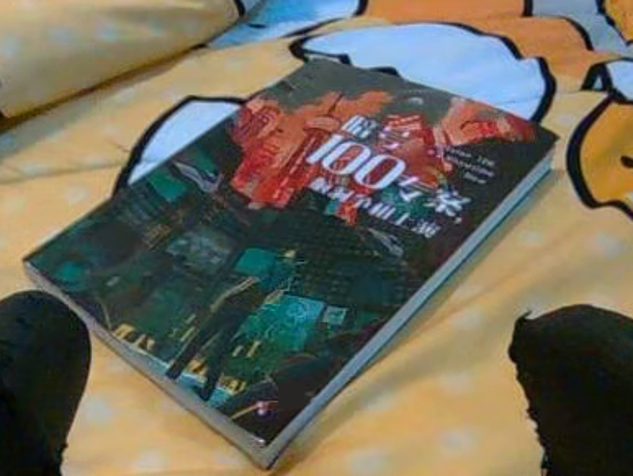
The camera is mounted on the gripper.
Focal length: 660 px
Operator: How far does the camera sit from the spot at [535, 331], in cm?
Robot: 10.3 cm
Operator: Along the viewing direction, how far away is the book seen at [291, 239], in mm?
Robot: 269 mm
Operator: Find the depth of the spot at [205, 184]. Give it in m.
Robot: 0.300 m
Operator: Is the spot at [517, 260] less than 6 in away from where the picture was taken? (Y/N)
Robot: N
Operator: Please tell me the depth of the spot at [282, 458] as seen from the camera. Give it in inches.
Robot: 8.1 in
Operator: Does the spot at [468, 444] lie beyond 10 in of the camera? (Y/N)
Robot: N
